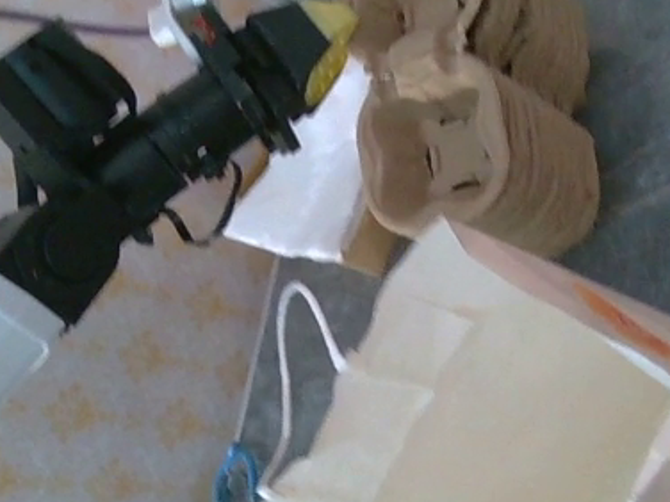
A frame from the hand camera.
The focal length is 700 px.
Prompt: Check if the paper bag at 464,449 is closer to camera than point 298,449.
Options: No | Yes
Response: Yes

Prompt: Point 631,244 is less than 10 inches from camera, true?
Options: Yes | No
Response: No

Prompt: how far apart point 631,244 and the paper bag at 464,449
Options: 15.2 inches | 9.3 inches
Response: 9.3 inches

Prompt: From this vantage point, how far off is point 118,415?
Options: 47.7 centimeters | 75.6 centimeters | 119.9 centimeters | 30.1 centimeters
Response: 75.6 centimeters

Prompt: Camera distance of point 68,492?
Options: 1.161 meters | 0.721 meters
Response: 0.721 meters

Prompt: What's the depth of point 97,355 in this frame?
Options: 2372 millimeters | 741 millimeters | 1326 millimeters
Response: 741 millimeters

